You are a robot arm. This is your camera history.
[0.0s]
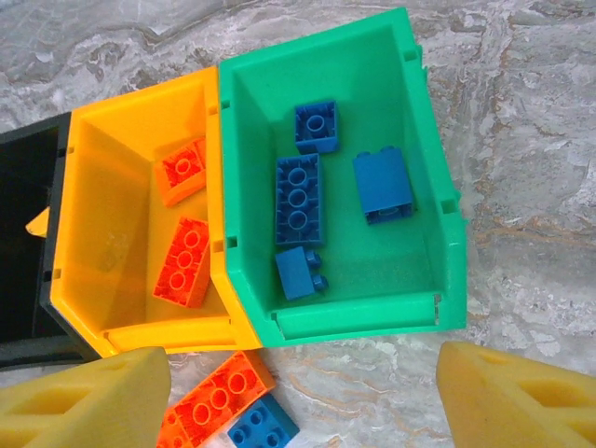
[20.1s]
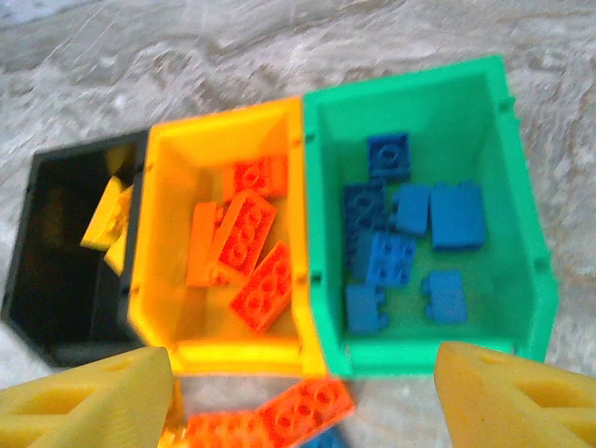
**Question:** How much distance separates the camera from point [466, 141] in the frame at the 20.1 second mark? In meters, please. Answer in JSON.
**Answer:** {"value_m": 0.264}

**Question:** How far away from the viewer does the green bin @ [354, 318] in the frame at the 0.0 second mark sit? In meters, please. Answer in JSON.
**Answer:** {"value_m": 0.208}

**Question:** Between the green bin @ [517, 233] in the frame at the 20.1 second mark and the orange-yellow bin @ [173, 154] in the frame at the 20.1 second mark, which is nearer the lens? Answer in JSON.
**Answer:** {"value": "green bin"}

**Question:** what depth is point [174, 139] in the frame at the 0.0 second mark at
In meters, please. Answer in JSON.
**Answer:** {"value_m": 0.299}

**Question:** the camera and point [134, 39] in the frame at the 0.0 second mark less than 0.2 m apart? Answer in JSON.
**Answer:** {"value": false}

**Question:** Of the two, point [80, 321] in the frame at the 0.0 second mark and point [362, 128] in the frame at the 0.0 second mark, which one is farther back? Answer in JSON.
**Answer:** {"value": "point [362, 128] in the frame at the 0.0 second mark"}

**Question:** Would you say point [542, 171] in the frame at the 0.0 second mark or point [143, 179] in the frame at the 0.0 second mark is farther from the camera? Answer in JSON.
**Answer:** {"value": "point [143, 179] in the frame at the 0.0 second mark"}

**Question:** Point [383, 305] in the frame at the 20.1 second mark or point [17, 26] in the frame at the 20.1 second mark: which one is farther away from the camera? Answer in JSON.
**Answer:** {"value": "point [17, 26] in the frame at the 20.1 second mark"}

